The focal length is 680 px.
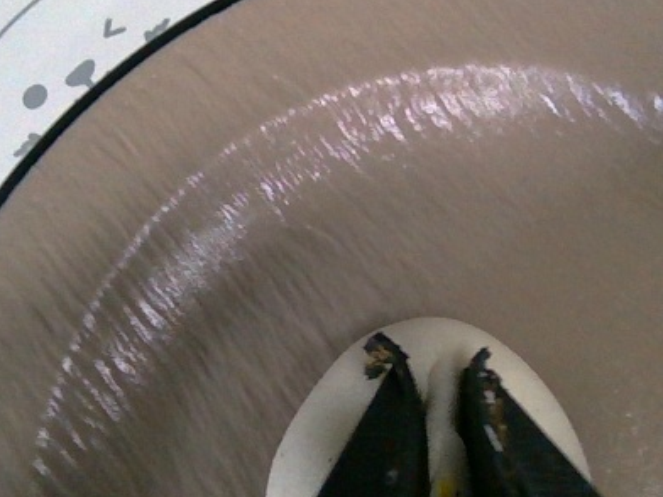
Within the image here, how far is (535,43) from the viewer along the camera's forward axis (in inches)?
5.32

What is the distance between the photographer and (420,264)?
0.461 ft

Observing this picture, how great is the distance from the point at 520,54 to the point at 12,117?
17.7cm

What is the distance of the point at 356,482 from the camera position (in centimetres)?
7.1

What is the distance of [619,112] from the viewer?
13.0cm

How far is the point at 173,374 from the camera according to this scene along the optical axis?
147 millimetres

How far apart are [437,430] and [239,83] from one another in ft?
0.31

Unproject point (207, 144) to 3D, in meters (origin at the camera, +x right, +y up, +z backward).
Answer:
(-0.028, 0.023, -0.153)

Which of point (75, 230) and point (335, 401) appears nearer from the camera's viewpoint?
point (335, 401)

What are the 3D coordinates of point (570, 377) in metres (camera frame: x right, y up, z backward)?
(0.044, -0.024, -0.121)

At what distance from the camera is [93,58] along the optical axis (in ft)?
0.77

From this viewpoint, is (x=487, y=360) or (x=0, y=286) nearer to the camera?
(x=487, y=360)

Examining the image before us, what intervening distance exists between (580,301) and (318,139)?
66 millimetres

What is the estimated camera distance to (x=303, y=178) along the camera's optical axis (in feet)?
0.50

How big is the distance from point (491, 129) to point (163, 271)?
78 mm

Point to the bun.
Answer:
(335, 438)

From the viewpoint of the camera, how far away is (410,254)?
142mm

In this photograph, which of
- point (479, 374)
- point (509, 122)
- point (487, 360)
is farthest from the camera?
point (509, 122)
